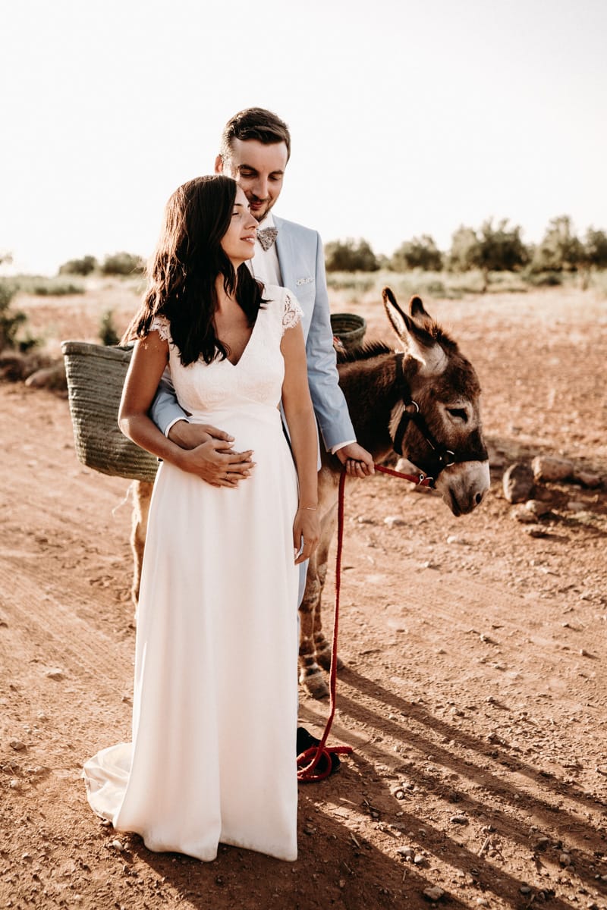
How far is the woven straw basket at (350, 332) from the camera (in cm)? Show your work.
Edge pixels: (348, 313), (348, 351)
Actual size: about 24.4 cm
Size in pixels = 351 - 313 = 38 px
Focal length: about 750 px
Depth = focal length * actual size / size in pixels = 750 * 24.4 / 38 = 481.6 cm
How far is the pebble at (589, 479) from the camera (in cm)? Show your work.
Edge pixels: (573, 476), (602, 482)
Actual size: about 28.1 cm
Size in pixels = sqrt((602 - 573)^2 + (482 - 476)^2) = 30 px
Depth = focal length * actual size / size in pixels = 750 * 28.1 / 30 = 702.5 cm
